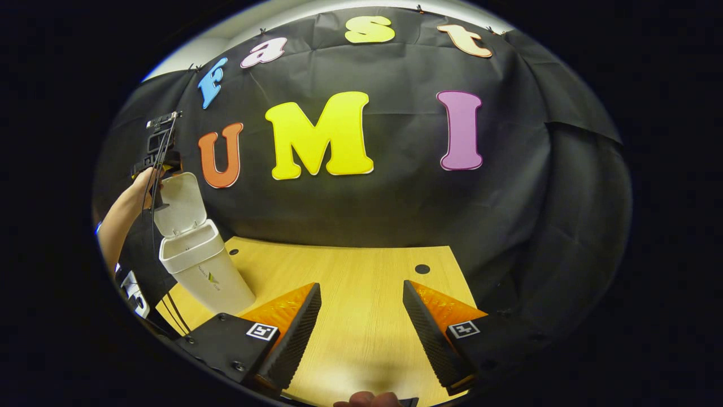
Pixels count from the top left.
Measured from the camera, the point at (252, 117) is 50.1 cm away.
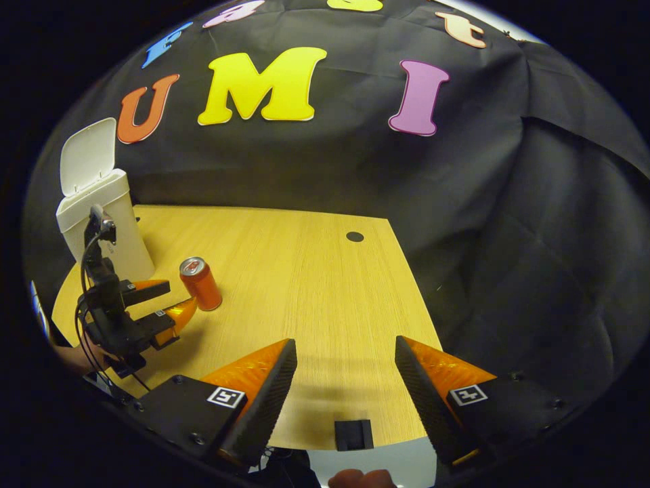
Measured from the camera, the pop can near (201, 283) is 34.4 cm away.
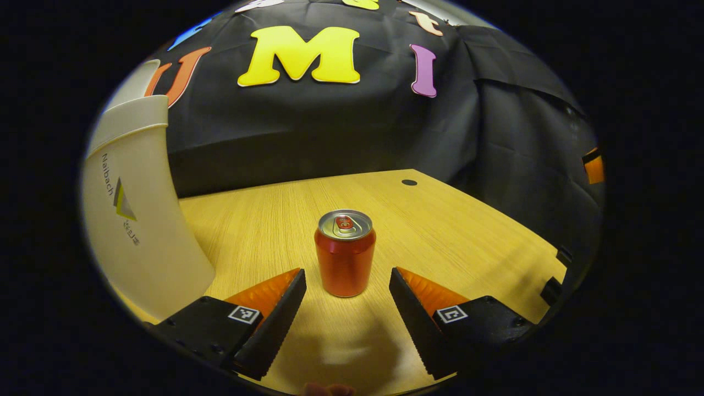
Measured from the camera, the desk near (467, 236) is 29.6 cm away.
